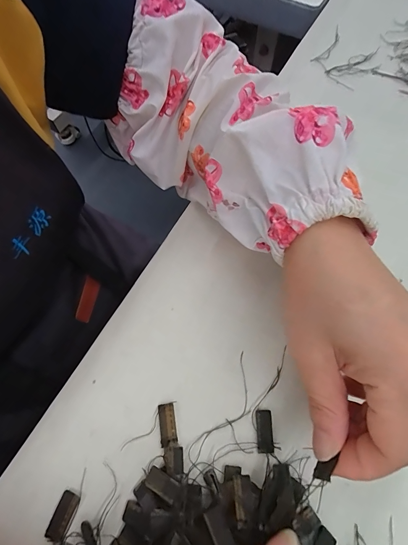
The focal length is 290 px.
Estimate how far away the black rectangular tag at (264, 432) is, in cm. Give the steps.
Opposite edges: (262, 409), (266, 454)
Actual size ~ 2.8 cm
Size in pixels = sqrt((266 - 262)**2 + (454 - 409)**2) = 45 px
Distance from the camera = focal length * actual size / size in pixels = 290 * 2.8 / 45 = 18.0 cm
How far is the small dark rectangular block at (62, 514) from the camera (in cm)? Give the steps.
Opposite edges: (74, 492), (51, 542)
Actual size ~ 3.2 cm
Size in pixels = sqrt((74 - 51)**2 + (542 - 492)**2) = 55 px
Distance from the camera = focal length * actual size / size in pixels = 290 * 3.2 / 55 = 16.9 cm
